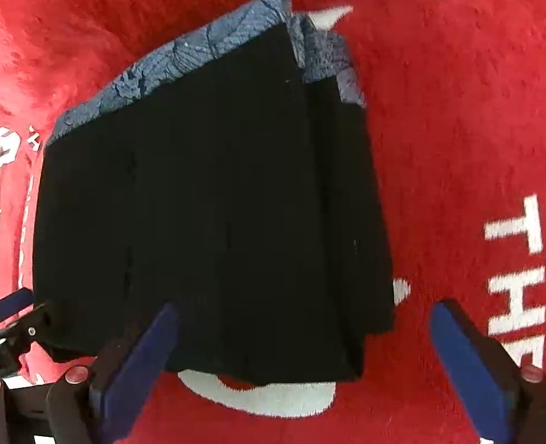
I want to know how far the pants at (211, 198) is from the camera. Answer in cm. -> 16 cm
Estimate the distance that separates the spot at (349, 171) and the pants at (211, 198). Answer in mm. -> 64 mm
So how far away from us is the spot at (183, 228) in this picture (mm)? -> 164 mm
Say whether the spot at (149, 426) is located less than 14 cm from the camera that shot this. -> No
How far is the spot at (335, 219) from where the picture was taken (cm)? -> 14 cm
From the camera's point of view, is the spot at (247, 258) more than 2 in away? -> Yes
